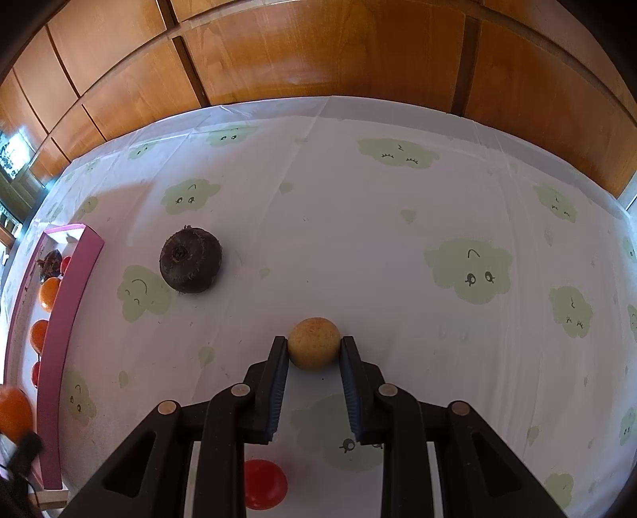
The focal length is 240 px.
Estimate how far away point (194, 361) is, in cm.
12.9
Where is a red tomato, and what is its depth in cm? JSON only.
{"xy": [266, 482], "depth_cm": 8.1}
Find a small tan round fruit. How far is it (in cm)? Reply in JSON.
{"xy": [315, 338], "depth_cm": 11.0}
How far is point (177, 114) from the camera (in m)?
0.30
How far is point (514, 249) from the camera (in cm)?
13.4
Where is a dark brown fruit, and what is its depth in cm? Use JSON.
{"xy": [191, 254], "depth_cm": 13.7}
